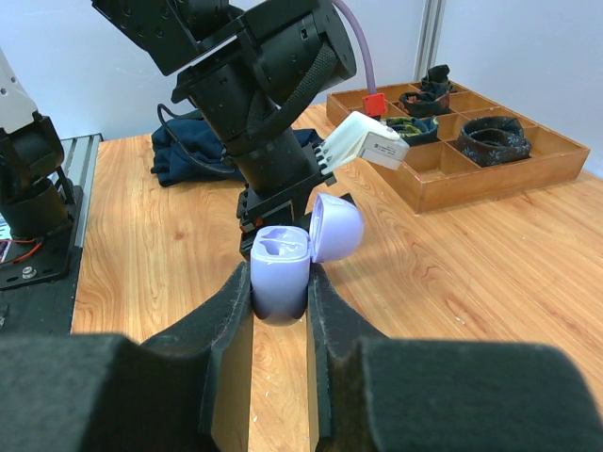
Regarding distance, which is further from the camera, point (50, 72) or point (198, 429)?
point (50, 72)

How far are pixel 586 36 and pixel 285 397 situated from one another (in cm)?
64.0

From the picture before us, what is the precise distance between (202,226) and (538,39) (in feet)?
2.017

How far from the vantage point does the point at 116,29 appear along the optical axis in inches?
24.63

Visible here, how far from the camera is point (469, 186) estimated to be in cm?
47.5

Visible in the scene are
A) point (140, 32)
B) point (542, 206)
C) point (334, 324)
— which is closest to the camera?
point (334, 324)

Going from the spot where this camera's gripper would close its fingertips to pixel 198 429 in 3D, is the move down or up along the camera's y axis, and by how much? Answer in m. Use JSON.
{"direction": "down", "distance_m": 0.018}

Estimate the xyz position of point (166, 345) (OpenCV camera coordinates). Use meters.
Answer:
(-0.025, 0.023, 0.069)

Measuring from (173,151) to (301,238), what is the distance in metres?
0.476

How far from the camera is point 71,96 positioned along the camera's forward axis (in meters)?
0.661

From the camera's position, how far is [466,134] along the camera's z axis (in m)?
0.516

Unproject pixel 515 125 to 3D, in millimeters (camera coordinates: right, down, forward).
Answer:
(308, -139, 515)

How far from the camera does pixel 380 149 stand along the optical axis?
30.1cm

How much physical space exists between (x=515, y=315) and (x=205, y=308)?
348mm

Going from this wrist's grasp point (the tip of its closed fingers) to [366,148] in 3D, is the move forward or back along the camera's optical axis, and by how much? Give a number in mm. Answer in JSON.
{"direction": "forward", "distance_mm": 150}

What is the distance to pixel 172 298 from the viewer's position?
37.9 cm

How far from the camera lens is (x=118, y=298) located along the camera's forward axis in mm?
380

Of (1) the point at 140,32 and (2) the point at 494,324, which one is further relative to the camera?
(2) the point at 494,324

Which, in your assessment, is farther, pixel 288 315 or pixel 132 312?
pixel 132 312

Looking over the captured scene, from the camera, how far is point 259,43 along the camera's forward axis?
0.245 metres

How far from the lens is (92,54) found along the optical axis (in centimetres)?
63.5

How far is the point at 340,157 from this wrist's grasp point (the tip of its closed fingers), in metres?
0.172

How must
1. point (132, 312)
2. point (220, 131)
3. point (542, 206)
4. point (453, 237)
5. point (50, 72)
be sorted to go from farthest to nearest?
point (50, 72) > point (542, 206) > point (453, 237) > point (132, 312) > point (220, 131)

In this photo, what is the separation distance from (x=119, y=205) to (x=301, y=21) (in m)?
0.398

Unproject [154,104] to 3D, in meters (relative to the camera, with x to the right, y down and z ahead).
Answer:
(-0.284, -0.235, 0.715)

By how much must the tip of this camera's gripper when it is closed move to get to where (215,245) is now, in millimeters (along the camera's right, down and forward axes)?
(-94, 7, 295)

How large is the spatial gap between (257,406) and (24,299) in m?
0.278
